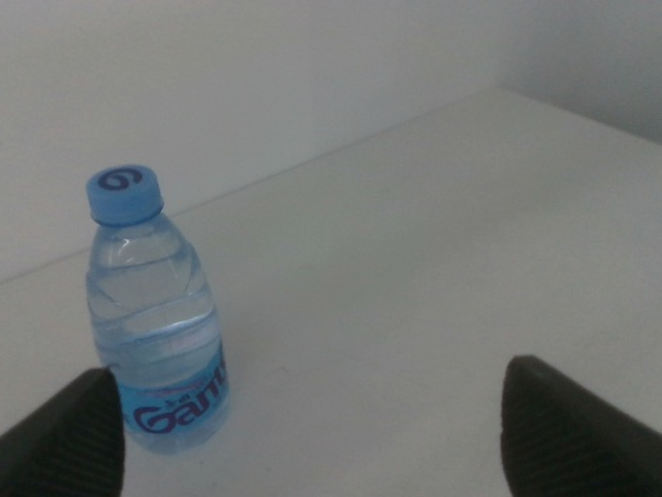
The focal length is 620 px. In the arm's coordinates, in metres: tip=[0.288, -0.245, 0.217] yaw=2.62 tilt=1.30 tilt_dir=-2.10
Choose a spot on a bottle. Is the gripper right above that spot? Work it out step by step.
Bottle: at (155, 309)
Spot straight below the gripper: below the image
Offset right in the image ≈ -0.067 m
Offset up in the image ≈ 0.138 m
Image right, in the arm's axes = (cos(yaw), sin(yaw)) = (cos(2.62), sin(2.62)) = (-0.867, 0.498)
Image up, in the arm's axes = (-sin(yaw), cos(yaw)) = (-0.498, -0.867)
Move = offset right × image right + offset up × image up = -0.067 × (-0.867, 0.498) + 0.138 × (-0.498, -0.867) = (-0.011, -0.153) m
Target = tip + move = (0.288, -0.245) + (-0.011, -0.153) = (0.277, -0.398) m
Distance to move = √((-0.011)² + (-0.153)²) = 0.153 m
Lined up (within 0.02 m)? 0.153 ≥ 0.02, so no
